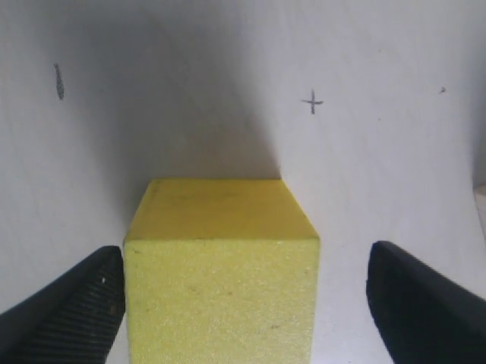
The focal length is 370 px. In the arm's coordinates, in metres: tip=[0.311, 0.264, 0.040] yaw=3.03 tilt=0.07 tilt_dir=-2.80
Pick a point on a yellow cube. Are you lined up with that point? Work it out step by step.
Yellow cube: at (222, 292)
Spot straight below the gripper: (246, 272)
Gap right in the picture ≈ -0.008 m
Gap up in the picture ≈ -0.005 m
Picture right, in the arm's axes = (cos(yaw), sin(yaw)) = (cos(3.03), sin(3.03)) = (-0.994, 0.111)
Picture up, in the arm's axes = (-sin(yaw), cos(yaw)) = (-0.111, -0.994)
Move = gap right · picture right + gap up · picture up = -0.008 · (-0.994, 0.111) + (-0.005) · (-0.111, -0.994) = (0.009, 0.004) m
New position = tip + move = (0.311, 0.264) + (0.009, 0.004) = (0.320, 0.268) m
Length of the move = √(0.009² + 0.004²) = 0.010 m
Lined up (within 0.02 m)? 0.010 < 0.02, so yes
